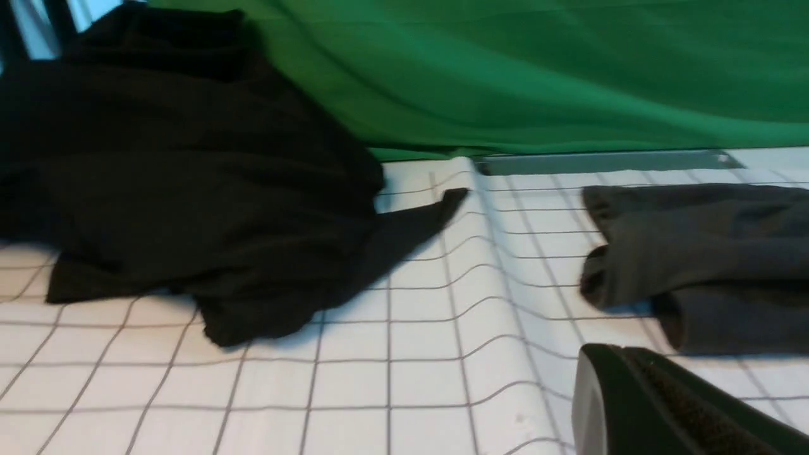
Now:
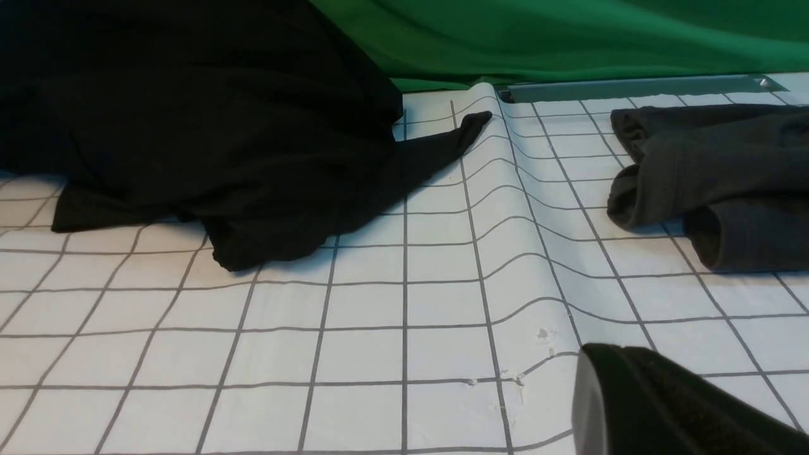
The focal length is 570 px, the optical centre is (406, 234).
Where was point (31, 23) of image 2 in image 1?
[34, 102]
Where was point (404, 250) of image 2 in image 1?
[388, 327]
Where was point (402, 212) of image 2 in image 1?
[385, 286]
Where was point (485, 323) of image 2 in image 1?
[466, 404]
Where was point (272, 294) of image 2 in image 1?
[260, 372]
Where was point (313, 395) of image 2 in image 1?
out of view
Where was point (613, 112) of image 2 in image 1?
[583, 189]
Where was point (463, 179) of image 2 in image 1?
[443, 253]
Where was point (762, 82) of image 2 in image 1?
[722, 158]
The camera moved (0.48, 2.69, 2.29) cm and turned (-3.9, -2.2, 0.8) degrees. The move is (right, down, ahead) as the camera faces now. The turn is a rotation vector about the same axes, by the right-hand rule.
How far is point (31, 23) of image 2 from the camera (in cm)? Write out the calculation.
In image 1: (34, 102)
Lens distortion: small
Corrected for the turn = (34, 102) rotated by (3.9, 2.2, -0.8) degrees = (56, 69)
Parallax in y = 69 − 23 = 46 px
Pixels from centre = 69 − 234 = -165 px
Depth = (focal length × move down − pixels from centre × move ahead) ÷ parallax = (570 × 2.69 − (-165) × 2.29) ÷ 46 = (1533.3 − (-377.85)) ÷ 46 = 1911.15 ÷ 46 = 41.5 cm
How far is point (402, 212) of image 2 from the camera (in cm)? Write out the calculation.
In image 1: (385, 286)
Lens distortion: small
Corrected for the turn = (385, 286) rotated by (3.9, 2.2, -0.8) degrees = (407, 247)
Parallax in y = 247 − 212 = 35 px
Pixels from centre = 247 − 234 = 13 px
Depth = (focal length × move down − pixels from centre × move ahead) ÷ parallax = (570 × 2.69 − 13 × 2.29) ÷ 35 = (1533.3 − 29.77) ÷ 35 = 1503.53 ÷ 35 = 43.0 cm
